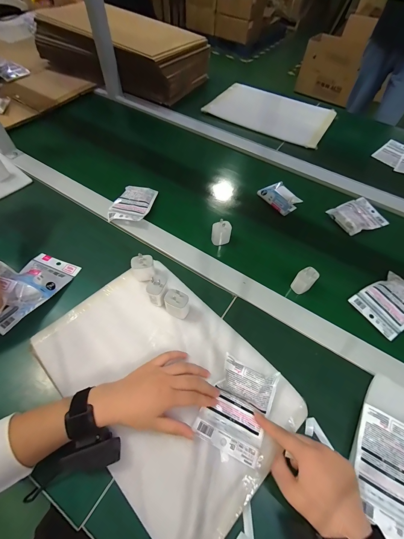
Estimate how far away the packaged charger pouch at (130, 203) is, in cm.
63.1
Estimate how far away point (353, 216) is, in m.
0.622
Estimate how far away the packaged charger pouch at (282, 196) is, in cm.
66.6
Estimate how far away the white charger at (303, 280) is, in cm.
51.3
